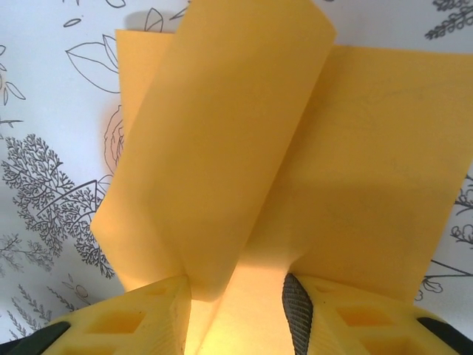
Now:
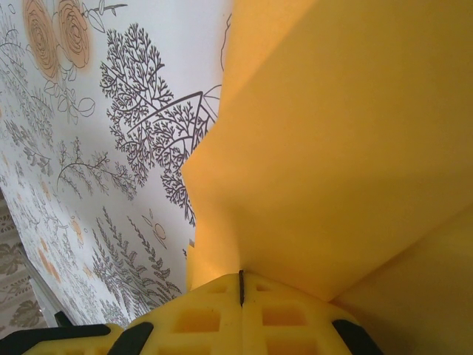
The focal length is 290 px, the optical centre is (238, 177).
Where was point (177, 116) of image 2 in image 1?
[80, 198]
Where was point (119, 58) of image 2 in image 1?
[20, 157]
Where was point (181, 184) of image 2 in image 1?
[93, 248]
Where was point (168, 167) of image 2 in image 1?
[80, 236]
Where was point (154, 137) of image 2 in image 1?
[63, 215]
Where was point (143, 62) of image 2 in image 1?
[44, 161]
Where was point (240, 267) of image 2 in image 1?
moved
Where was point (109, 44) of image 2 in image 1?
[9, 148]
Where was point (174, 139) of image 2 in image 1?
[80, 215]
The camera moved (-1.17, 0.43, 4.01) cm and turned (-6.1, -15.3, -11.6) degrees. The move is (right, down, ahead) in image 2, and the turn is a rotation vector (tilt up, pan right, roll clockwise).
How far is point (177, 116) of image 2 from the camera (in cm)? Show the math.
Same point in image 1: (80, 198)
Lens distortion: small
With the camera's turn undone = (80, 198) rotated by (6.1, 15.3, 11.6) degrees = (171, 145)
Shift in y = 145 - 116 = 29 px
Pixels from centre = 145 - 177 = -32 px
Depth = (focal length * move down - pixels from centre * move ahead) / shift = (290 * 0.43 - (-32) * 4.01) / 29 = (124.7 - (-128.32)) / 29 = 253.02 / 29 = 8.7 cm
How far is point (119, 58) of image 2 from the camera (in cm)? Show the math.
Same point in image 1: (20, 157)
Lens distortion: small
With the camera's turn undone = (20, 157) rotated by (6.1, 15.3, 11.6) degrees = (130, 99)
Shift in y = 99 - 58 = 41 px
Pixels from centre = 99 - 177 = -78 px
Depth = (focal length * move down - pixels from centre * move ahead) / shift = (290 * 0.43 - (-78) * 4.01) / 41 = (124.7 - (-312.78)) / 41 = 437.48 / 41 = 10.7 cm
